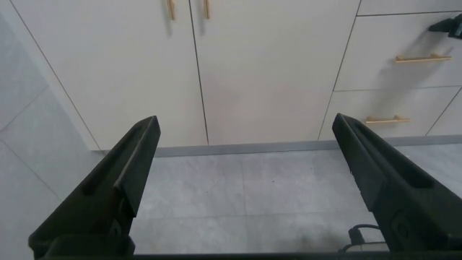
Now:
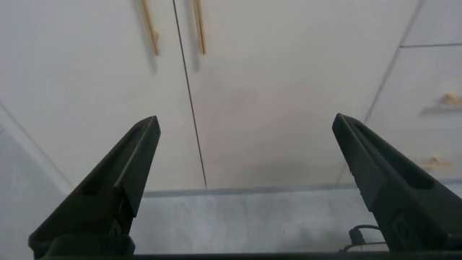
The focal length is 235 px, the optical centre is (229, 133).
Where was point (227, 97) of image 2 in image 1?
[224, 57]
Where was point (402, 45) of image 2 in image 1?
[358, 14]
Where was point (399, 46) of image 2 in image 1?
[356, 16]
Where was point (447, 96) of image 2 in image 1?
[397, 57]
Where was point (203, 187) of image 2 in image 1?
[205, 144]
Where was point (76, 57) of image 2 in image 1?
[113, 23]
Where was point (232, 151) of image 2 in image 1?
[229, 107]
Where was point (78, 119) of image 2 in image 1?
[108, 77]
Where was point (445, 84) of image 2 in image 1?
[394, 48]
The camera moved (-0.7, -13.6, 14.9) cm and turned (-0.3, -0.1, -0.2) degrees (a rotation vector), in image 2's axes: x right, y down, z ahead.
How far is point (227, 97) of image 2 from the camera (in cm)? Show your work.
Same point in image 1: (224, 57)
Lens distortion: small
Without the rotation = (224, 57) rotated by (0.3, 0.1, 0.2) degrees = (225, 56)
Parallax in y = 56 - 97 = -41 px
Pixels from centre = 56 - 133 = -77 px
Depth = (focal length * move down - pixels from centre * move ahead) / parallax = (235 * (-13.6) - (-77) * 14.9) / (-41) = (-3196 - (-1147.3)) / (-41) = -2048.7 / (-41) = 50.0 cm
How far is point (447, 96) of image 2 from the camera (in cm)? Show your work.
Same point in image 1: (397, 57)
Lens distortion: too large to triangulate
Estimated depth ~ 53.2 cm
